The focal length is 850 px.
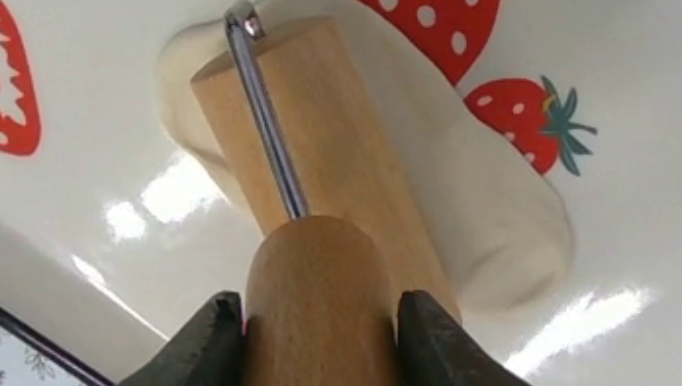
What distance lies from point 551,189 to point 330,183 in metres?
0.073

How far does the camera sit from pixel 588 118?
24.0 centimetres

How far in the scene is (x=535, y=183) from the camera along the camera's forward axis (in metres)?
0.248

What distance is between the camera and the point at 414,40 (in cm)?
23.6

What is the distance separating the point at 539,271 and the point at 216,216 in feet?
0.327

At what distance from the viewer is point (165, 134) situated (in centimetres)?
25.2

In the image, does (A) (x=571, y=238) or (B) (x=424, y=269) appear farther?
(A) (x=571, y=238)

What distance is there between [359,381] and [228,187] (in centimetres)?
14.9

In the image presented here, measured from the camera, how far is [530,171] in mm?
247

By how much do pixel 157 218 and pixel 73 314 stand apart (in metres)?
0.047

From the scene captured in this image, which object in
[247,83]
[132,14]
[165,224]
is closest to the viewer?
[247,83]

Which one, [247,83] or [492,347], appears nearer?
[247,83]

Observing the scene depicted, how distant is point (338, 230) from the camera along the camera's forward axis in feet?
0.519

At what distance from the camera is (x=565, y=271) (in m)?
0.256

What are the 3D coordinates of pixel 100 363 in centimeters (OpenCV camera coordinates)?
(-8.0, 5.7, 28.2)

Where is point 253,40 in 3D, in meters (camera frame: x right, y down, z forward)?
(-0.023, -0.041, 0.228)

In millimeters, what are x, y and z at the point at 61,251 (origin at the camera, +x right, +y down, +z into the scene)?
(-89, 19, 268)

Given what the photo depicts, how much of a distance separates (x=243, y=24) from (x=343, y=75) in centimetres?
3.2

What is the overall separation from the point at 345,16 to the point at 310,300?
0.399 ft

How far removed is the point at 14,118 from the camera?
0.254m

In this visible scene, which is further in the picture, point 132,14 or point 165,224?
point 165,224

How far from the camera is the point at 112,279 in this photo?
0.270 meters

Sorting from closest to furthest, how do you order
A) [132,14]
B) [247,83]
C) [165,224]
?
[247,83] → [132,14] → [165,224]
